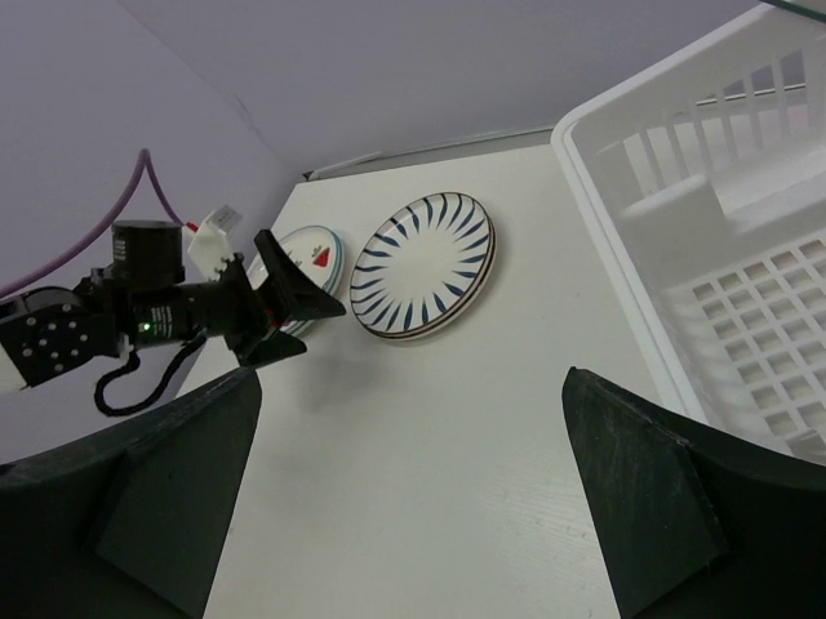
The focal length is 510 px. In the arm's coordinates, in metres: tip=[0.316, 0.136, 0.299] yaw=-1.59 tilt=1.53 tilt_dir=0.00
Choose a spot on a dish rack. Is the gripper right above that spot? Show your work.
Dish rack: pixel (723, 258)
Where the gripper would land: (647, 563)
Offset right in the image ≈ 0.120 m
Offset up in the image ≈ 0.206 m
Image right, in the arm's axes = (cos(yaw), sin(yaw)) = (cos(-1.59), sin(-1.59)) = (-0.019, -1.000)
Image up, in the arm's axes = (-sin(yaw), cos(yaw)) = (1.000, -0.019)
Move = offset right * image right + offset up * image up = 0.120 * (-0.019, -1.000) + 0.206 * (1.000, -0.019) = (0.204, -0.124) m
Target = tip + move = (0.316, 0.136) + (0.204, -0.124) = (0.520, 0.012) m
Length of the move = sqrt(0.204^2 + (-0.124)^2) = 0.239 m
Lined up (within 0.02 m)? 0.239 >= 0.02, so no
